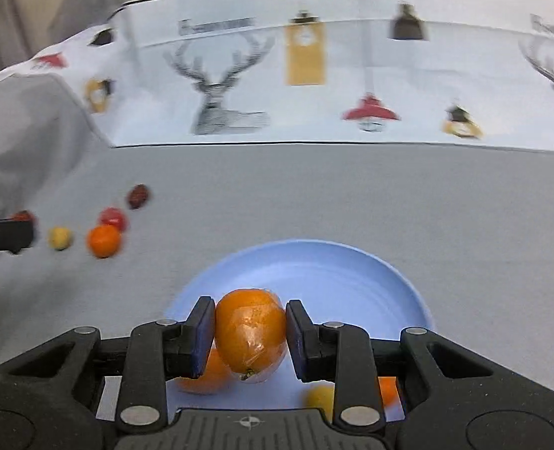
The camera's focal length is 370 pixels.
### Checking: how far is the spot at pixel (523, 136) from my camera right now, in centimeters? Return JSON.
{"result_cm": 46.3}

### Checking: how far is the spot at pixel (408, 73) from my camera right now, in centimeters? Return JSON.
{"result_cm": 52.6}

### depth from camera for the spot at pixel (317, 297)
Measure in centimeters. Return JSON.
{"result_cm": 30.7}

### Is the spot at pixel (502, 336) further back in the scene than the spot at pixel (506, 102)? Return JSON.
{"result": false}

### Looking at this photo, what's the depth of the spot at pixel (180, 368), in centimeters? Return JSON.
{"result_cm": 9.4}

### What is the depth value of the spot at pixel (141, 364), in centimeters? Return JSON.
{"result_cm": 7.6}

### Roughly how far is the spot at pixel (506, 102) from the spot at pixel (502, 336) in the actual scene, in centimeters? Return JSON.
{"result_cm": 41.0}

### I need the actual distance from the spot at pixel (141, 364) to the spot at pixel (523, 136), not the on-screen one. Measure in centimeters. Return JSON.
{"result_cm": 58.2}

